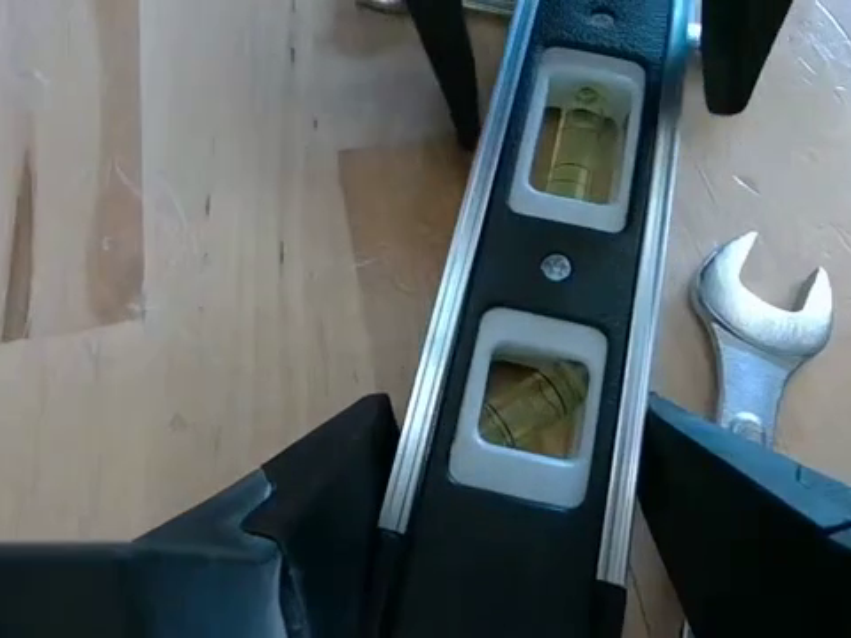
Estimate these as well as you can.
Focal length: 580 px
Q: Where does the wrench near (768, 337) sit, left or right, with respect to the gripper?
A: right
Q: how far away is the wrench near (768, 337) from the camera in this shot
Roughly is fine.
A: approximately 0.11 m
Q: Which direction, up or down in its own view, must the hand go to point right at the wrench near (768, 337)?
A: up
